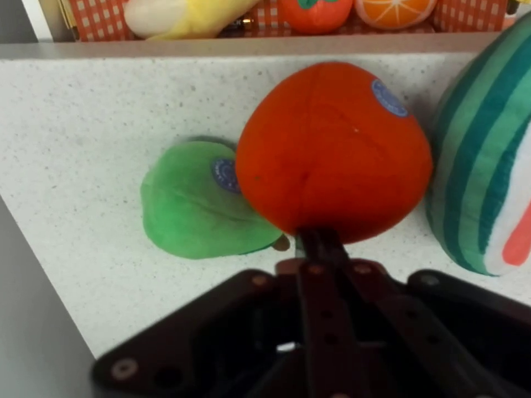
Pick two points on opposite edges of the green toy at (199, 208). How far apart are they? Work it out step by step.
Real span ~ 6.5 cm
Endpoints: (165, 151), (227, 255)
Span in the image = sqrt((227 - 165)**2 + (255 - 151)**2) = 121 px
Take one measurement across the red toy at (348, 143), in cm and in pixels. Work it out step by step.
Real span ~ 7.0 cm
Endpoints: (267, 219), (396, 99)
Span in the image = sqrt((396 - 267)**2 + (219 - 99)**2) = 176 px
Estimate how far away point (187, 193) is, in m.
0.199
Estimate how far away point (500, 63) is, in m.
0.148
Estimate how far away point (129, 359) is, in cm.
8.9
